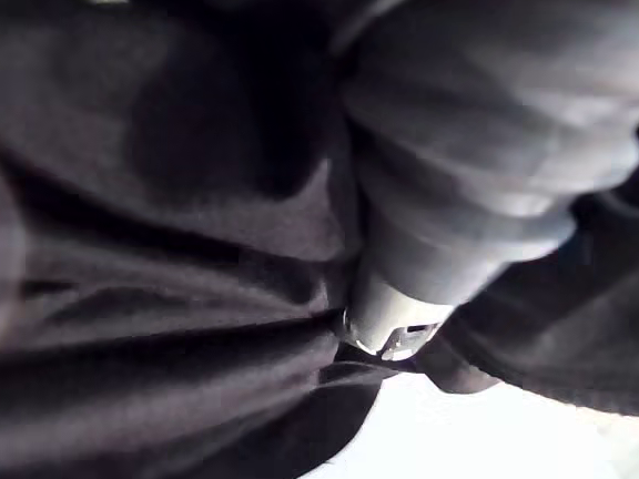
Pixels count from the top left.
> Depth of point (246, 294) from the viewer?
Estimated at 69 mm.
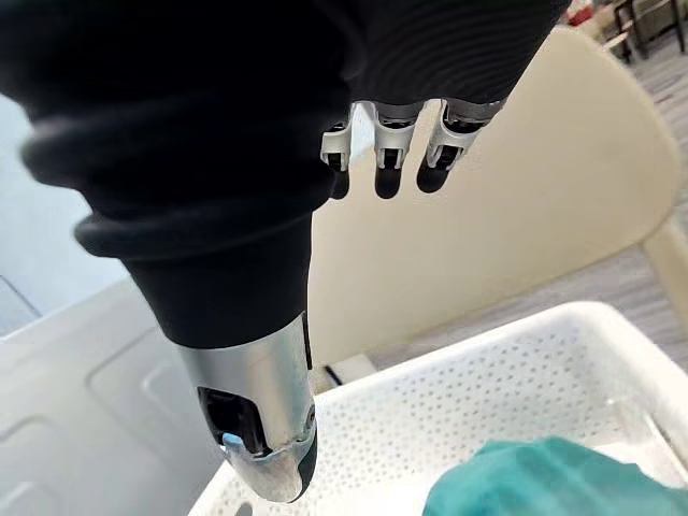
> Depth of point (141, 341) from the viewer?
Estimated at 469 mm.
